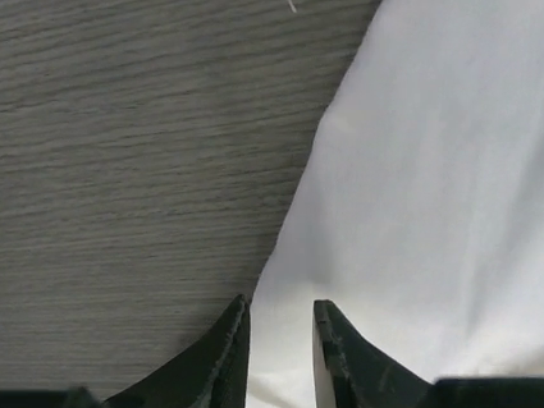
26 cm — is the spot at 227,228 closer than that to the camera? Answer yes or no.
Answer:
Yes.
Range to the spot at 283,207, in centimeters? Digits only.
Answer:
17.1
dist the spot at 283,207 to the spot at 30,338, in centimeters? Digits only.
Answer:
15.1
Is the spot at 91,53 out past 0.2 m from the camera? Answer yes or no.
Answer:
No.
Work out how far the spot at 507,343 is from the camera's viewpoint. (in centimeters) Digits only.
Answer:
17.2
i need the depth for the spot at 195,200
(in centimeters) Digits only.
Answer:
17.8
